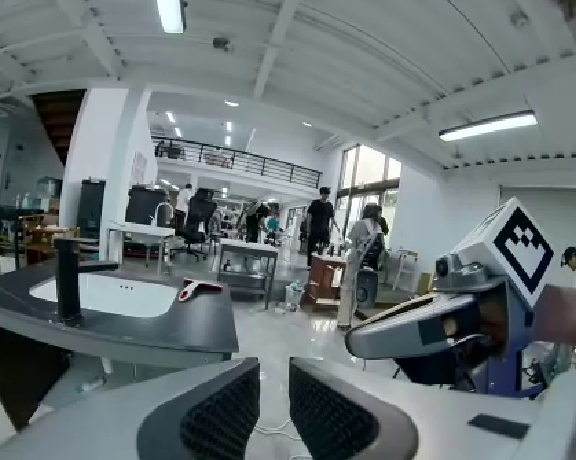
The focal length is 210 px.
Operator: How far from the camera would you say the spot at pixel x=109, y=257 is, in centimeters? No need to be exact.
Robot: 190 centimeters
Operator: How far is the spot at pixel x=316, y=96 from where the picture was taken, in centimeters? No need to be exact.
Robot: 262 centimeters
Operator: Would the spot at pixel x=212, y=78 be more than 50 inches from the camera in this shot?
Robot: yes
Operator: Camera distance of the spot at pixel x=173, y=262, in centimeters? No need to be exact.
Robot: 266 centimeters
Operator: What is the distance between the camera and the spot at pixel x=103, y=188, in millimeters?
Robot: 2205 millimeters
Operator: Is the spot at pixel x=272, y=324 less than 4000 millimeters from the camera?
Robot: yes
